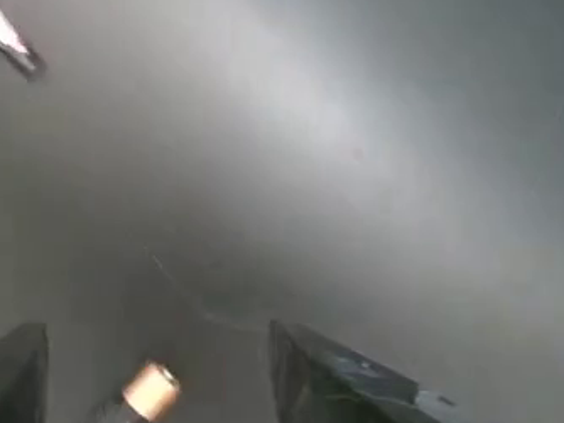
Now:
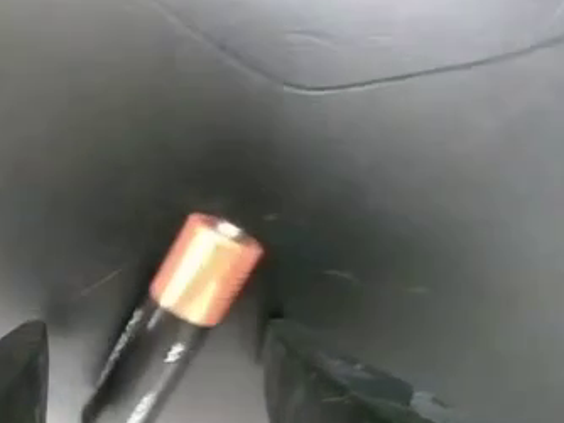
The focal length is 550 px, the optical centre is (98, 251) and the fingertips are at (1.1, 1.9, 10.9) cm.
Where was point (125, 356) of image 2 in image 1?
[101, 422]
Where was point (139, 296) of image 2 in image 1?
[116, 386]
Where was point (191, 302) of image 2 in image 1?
[142, 406]
